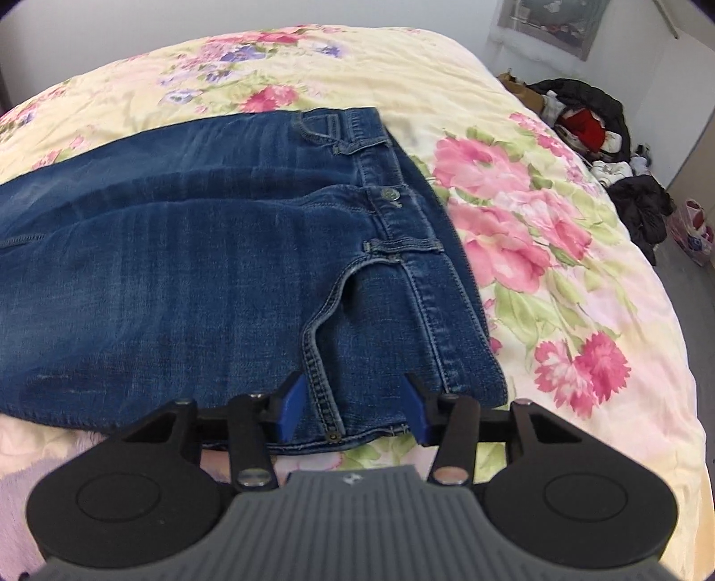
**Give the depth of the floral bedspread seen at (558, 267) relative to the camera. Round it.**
11 in

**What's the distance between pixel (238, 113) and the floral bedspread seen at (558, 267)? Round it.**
17 in

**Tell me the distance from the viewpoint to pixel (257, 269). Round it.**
9 in

